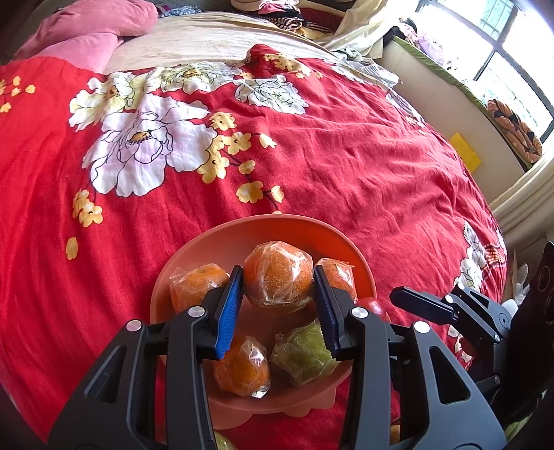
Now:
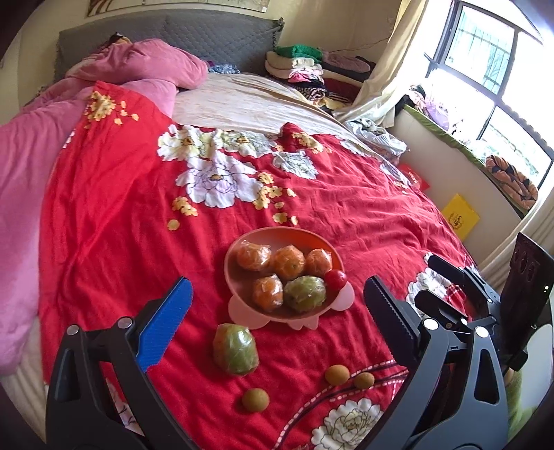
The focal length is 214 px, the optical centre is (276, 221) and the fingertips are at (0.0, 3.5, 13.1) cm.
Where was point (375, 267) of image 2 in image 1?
[416, 263]
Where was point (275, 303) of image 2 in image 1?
[256, 394]
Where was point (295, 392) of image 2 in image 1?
out of view
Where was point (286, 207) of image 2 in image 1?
[260, 170]
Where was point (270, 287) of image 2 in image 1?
[241, 375]
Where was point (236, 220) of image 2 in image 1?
[169, 214]
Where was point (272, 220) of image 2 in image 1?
[236, 200]
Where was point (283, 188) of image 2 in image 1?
[252, 135]
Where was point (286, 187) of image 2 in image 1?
[257, 132]
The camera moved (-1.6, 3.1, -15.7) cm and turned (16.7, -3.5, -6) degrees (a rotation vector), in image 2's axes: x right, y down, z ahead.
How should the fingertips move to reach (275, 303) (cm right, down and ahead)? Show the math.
In image 1: (256, 394)
Lens distortion: too large to triangulate
Estimated depth ≈ 21.8 cm
Right of the camera ≈ -0.1 cm
Down from the camera ≈ 8.8 cm
From the fingertips = (right, down, depth) - fingertips = (-0.1, 8.8, 21.8) - (0.0, 3.5, 13.1) = (-0.1, 5.3, 8.7) cm
Between the fingers? no
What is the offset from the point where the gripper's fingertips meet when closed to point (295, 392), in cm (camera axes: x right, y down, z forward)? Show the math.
In image 1: out of view, so can't triangulate
Estimated depth ≈ 16.9 cm
Right of the camera ≈ 1.9 cm
Down from the camera ≈ 17.8 cm
From the fingertips = (right, down, depth) - fingertips = (1.9, 17.8, 16.9) - (0.0, 3.5, 13.1) = (1.9, 14.3, 3.8) cm
Between the fingers? no
